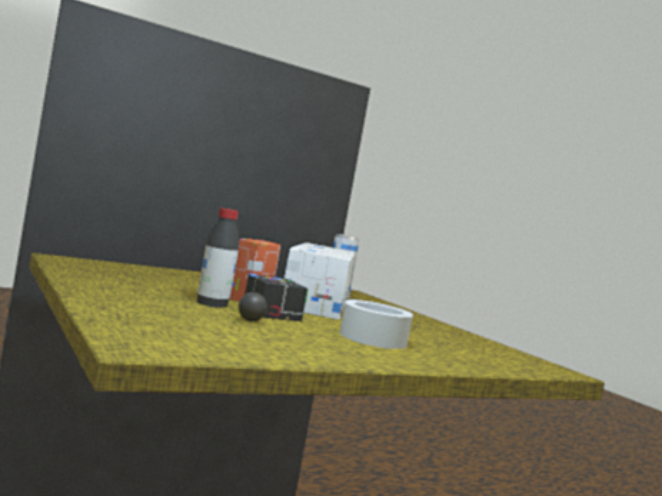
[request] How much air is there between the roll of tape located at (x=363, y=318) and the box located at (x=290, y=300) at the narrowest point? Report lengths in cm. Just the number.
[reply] 6
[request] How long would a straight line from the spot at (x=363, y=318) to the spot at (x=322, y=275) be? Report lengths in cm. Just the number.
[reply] 18
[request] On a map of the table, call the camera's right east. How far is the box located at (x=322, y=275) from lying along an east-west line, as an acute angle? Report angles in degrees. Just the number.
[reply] 86
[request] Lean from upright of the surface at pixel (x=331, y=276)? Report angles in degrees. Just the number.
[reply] 0
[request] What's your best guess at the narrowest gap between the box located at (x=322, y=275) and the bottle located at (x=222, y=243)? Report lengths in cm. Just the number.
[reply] 11
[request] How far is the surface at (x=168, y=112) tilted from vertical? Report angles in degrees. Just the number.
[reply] 0
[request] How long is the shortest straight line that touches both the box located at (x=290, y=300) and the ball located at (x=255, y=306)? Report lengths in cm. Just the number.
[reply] 2
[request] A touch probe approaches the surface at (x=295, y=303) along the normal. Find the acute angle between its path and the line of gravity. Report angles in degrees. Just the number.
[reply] 90
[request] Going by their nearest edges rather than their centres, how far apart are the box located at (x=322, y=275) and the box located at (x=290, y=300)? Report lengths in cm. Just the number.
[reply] 2
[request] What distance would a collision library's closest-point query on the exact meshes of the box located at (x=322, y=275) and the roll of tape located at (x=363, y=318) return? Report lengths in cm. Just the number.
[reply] 7
